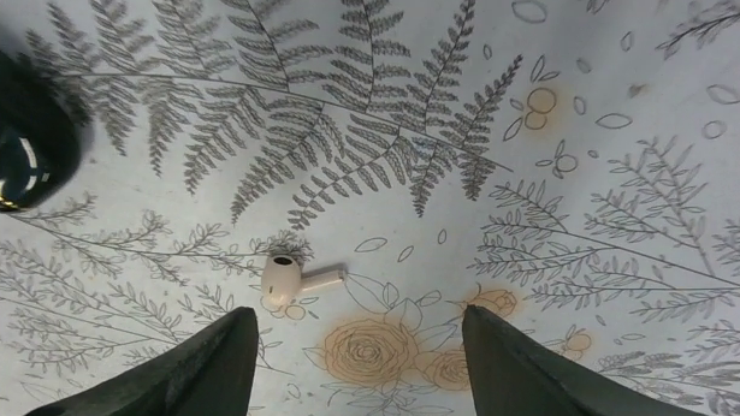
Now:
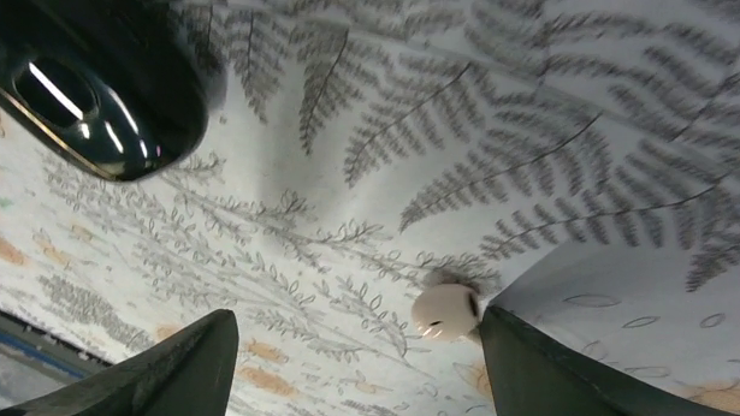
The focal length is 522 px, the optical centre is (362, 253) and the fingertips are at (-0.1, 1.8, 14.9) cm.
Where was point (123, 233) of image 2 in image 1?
[0, 303]
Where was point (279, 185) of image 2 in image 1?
[140, 208]
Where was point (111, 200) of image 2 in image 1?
out of view
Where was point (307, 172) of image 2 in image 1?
[160, 190]
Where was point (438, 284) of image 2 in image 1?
[269, 264]
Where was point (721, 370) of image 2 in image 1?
[466, 279]
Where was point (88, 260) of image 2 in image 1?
out of view
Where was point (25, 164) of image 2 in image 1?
out of view
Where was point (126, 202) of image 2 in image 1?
[6, 264]
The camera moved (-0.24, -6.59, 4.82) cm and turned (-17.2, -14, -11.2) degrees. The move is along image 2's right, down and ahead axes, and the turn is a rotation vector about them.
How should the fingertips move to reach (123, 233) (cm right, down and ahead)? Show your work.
Match in image 1: (0, 303)
Lens distortion: small
Without the rotation = (0, 303) rotated by (17.2, 14, 11.2) degrees = (168, 95)
Shift in y = 95 - 233 = -138 px
Pixels from centre = 95 - 253 = -158 px
Depth = (focal length * move down - pixels from centre * move ahead) / shift = (522 * (-6.59) - (-158) * 4.82) / (-138) = (-3439.98 - (-761.56)) / (-138) = -2678.42 / (-138) = 19.4 cm
Right of the camera = (x - centre x) * depth / focal length = (123 - 362) * 19.4 / 522 = -8.9 cm
Down from the camera = (y - centre y) * depth / focal length = (233 - 253) * 19.4 / 522 = -0.7 cm
Offset = (right, down, depth) - fingertips = (-8.9, -0.7, 19.4) - (-0.1, 1.8, 14.9) = (-8.8, -2.5, 4.5) cm
Between the fingers? no
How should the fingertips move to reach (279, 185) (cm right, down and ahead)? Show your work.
Match in image 1: (140, 208)
Lens distortion: small
Without the rotation = (140, 208) rotated by (17.2, 14, 11.2) degrees = (295, 18)
Shift in y = 18 - 185 = -167 px
Pixels from centre = 18 - 253 = -235 px
Depth = (focal length * move down - pixels from centre * move ahead) / shift = (522 * (-6.59) - (-235) * 4.82) / (-167) = (-3439.98 - (-1132.7)) / (-167) = -2307.28 / (-167) = 13.8 cm
Right of the camera = (x - centre x) * depth / focal length = (279 - 362) * 13.8 / 522 = -2.2 cm
Down from the camera = (y - centre y) * depth / focal length = (185 - 253) * 13.8 / 522 = -1.8 cm
Offset = (right, down, depth) - fingertips = (-2.2, -1.8, 13.8) - (-0.1, 1.8, 14.9) = (-2.1, -3.6, -1.1) cm
Between the fingers? no
